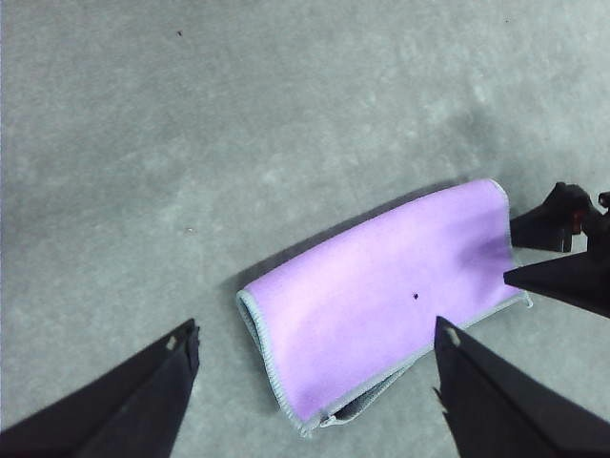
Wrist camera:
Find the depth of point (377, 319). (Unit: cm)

32.1 centimetres

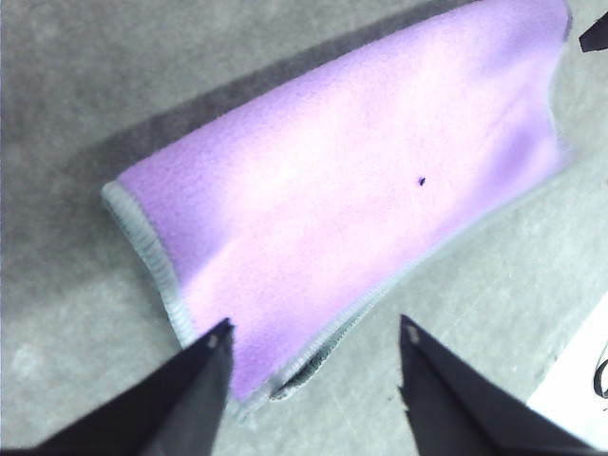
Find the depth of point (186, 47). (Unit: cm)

14.5 centimetres

